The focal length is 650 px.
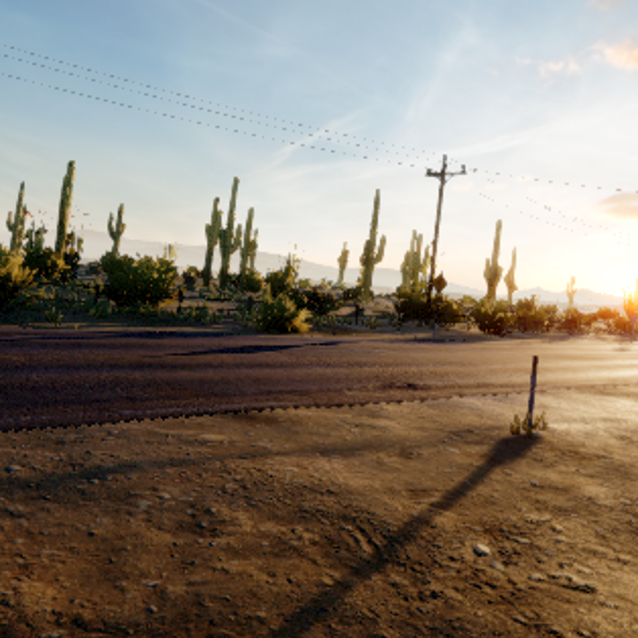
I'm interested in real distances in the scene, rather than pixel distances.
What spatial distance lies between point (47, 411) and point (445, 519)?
14.9 ft

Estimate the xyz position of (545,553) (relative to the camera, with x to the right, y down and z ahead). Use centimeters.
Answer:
(179, 183, 509)

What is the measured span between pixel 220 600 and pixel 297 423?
14.5 ft

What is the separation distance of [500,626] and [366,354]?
41.2ft

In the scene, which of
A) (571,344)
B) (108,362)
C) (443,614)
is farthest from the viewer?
(571,344)

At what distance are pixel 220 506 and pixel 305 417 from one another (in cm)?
344

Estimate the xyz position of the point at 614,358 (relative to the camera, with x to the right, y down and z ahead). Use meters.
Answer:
(11.06, 1.50, 23.34)

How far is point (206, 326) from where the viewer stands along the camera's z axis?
20557mm

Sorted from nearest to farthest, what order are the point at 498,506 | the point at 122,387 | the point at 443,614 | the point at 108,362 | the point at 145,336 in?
the point at 443,614
the point at 498,506
the point at 122,387
the point at 108,362
the point at 145,336

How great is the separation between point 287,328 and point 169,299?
4.24 m

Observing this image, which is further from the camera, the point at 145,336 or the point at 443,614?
the point at 145,336

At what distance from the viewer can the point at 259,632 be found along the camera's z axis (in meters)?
3.72

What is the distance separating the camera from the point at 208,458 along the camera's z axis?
21.4 ft

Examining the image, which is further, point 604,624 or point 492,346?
point 492,346

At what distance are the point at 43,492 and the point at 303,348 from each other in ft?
37.1

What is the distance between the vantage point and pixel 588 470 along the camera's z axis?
25.0 feet

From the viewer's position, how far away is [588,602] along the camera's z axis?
4.36 m

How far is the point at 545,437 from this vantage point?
8959mm

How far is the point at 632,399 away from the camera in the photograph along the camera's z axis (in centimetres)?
1384

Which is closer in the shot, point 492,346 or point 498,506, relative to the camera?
point 498,506

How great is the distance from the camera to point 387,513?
5584 mm

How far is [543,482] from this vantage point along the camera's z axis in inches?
274

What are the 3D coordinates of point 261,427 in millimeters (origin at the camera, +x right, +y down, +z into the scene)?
(-645, 1292, 8077)
